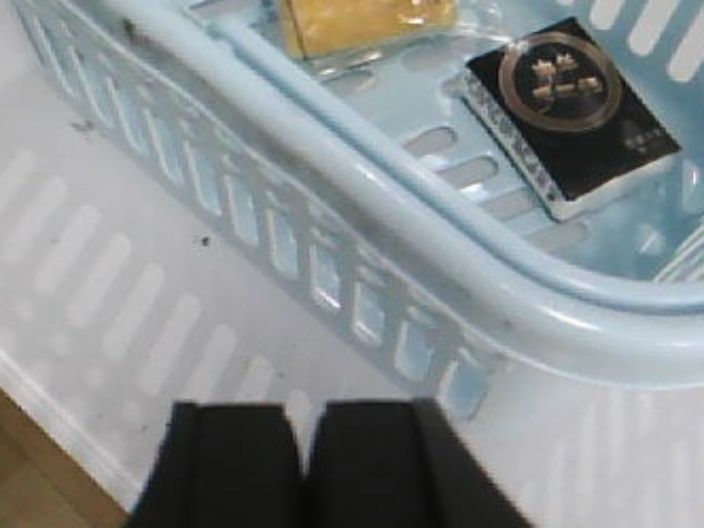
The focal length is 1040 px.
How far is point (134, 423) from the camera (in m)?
0.384
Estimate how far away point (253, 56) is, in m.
0.236
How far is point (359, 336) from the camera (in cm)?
37.5
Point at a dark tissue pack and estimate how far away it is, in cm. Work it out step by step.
Position in the image: (550, 94)
Endpoints: (511, 43), (622, 190)
Span in the image = √((622 − 511)² + (190 − 43)²) = 184 px
Real span ≈ 7.4 cm
Depth = focal length × real span ÷ span in the image = 1040 × 7.4 ÷ 184 = 41.8 cm
